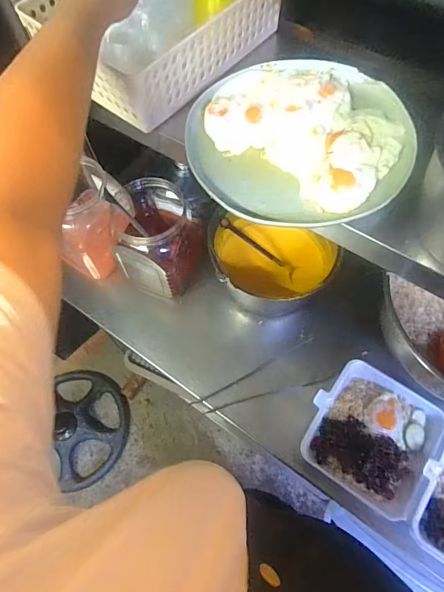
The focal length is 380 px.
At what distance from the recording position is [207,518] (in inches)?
10.52

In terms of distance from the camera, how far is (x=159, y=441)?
1376 mm

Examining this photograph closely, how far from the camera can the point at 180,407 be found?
55.97 inches

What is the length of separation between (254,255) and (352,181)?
0.312 metres

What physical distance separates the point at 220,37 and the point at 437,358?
21.57 inches

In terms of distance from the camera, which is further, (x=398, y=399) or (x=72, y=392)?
(x=72, y=392)

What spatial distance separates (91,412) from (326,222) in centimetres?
123.7

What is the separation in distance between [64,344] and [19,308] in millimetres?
1207

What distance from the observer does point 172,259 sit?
2.036 ft

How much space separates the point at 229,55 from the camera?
51.0cm

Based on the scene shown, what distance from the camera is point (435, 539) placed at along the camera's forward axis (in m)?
0.521

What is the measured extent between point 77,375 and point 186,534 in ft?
4.247

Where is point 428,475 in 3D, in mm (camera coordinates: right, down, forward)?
(292, 254, 543)

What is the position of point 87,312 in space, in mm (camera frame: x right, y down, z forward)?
(-254, 31, 724)

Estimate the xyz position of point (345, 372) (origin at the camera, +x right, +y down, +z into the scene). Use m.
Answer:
(0.203, 0.126, 0.630)

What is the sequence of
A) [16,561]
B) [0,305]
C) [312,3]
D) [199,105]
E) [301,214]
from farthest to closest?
1. [312,3]
2. [199,105]
3. [301,214]
4. [0,305]
5. [16,561]

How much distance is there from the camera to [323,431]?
0.579m

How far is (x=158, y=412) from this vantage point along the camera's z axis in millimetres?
1421

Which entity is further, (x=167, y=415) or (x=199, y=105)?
(x=167, y=415)

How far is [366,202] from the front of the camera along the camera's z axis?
16.54 inches

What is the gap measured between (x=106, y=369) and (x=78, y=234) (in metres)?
0.925

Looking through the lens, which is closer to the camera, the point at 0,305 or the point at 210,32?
the point at 0,305

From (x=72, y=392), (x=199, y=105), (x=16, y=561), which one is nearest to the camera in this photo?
(x=16, y=561)
